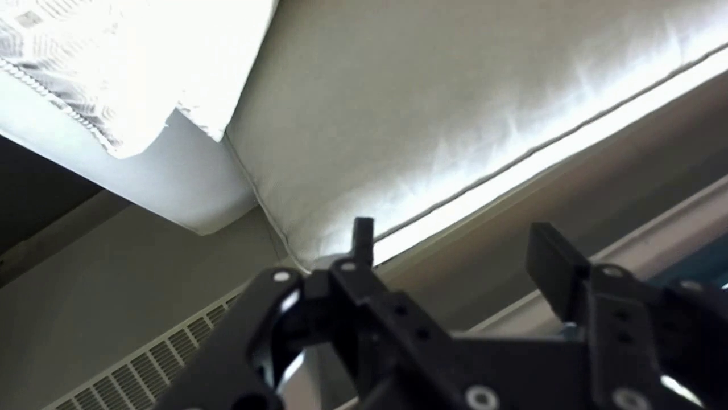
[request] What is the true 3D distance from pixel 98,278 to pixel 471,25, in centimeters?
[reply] 119.6 centimeters
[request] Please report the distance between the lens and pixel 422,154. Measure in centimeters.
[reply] 55.5 centimeters
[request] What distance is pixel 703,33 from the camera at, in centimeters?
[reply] 53.9 centimeters
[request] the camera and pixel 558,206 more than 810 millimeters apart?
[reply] Yes
